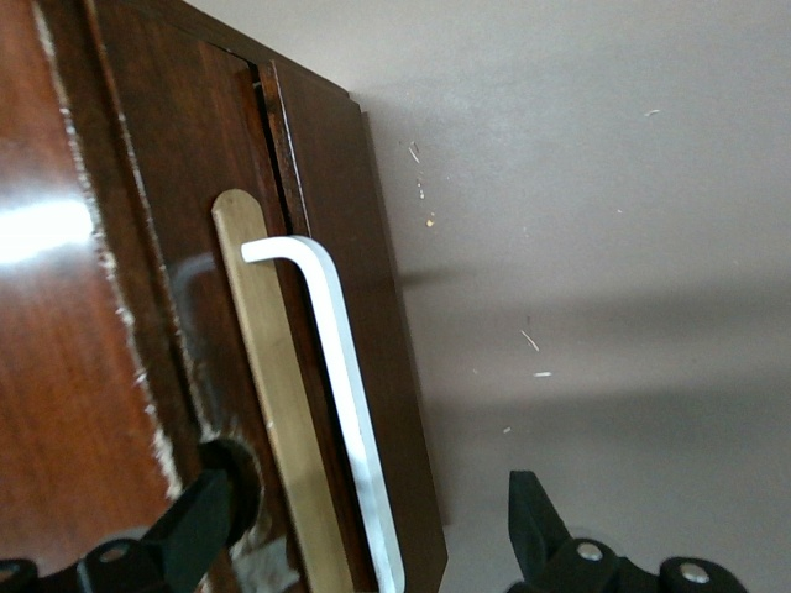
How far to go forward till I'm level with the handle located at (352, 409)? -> About 1.5 centimeters along the axis.
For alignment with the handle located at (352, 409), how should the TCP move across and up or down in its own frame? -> The gripper should go 0.7 centimeters to the left and 2.1 centimeters up.
